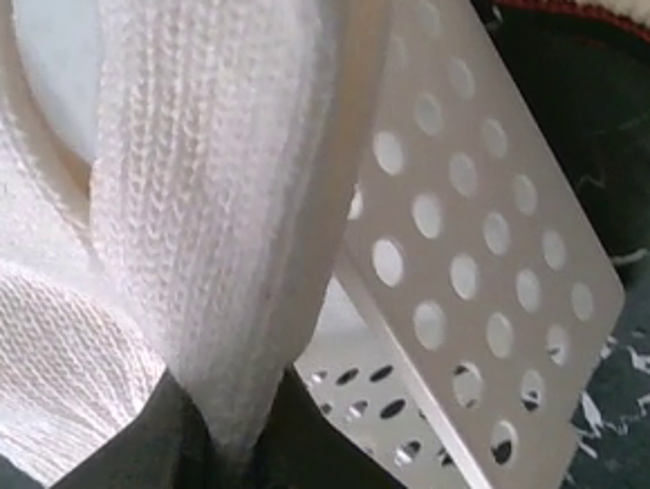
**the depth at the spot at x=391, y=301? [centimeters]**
15.5 cm

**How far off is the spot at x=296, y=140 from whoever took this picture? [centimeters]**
8.7 cm

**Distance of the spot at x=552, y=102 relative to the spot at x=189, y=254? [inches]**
5.1 in

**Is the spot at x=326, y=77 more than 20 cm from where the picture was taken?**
no

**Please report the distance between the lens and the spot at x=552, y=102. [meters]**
0.206 m

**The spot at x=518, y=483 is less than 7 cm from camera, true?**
no

